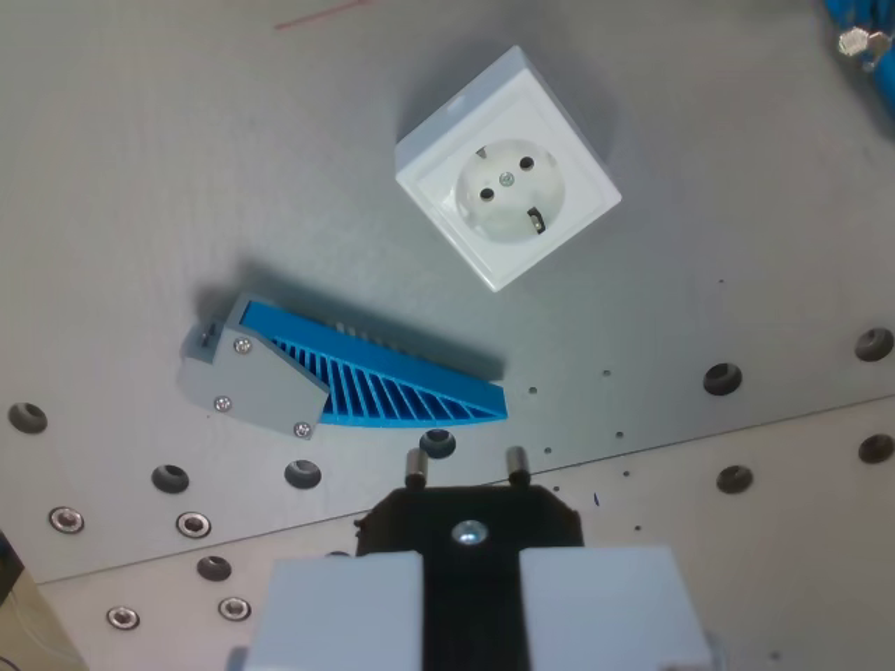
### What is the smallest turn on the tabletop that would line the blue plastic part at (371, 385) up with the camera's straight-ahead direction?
63 deg

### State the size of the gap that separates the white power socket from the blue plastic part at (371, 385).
2.4 inches

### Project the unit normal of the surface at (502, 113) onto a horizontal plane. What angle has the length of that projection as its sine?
16 deg

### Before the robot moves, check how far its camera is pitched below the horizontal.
63 deg

